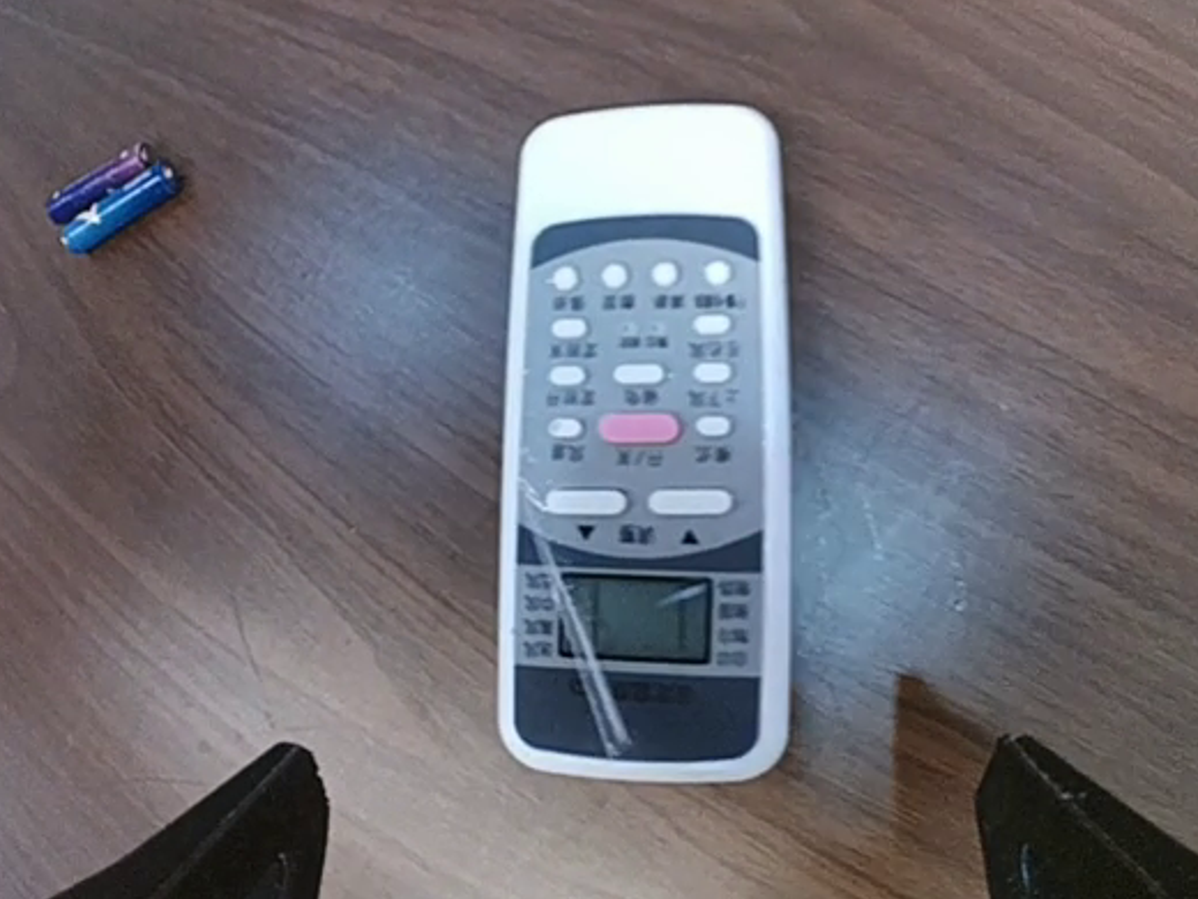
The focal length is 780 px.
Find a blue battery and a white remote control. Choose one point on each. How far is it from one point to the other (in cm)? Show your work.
Blue battery: at (157, 185), depth ≈ 18.6 cm
White remote control: at (643, 577), depth ≈ 13.7 cm
Gap across the image ≈ 16.3 cm
Depth gap = 18.6 − 13.7 = 4.9 cm
Straight-line distance = √(gap across the image² + depth gap²) = √(16.3² + 4.9²) = 17.0 cm
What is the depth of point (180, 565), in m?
0.17
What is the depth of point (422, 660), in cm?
15.6
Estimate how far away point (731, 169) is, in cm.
15.0
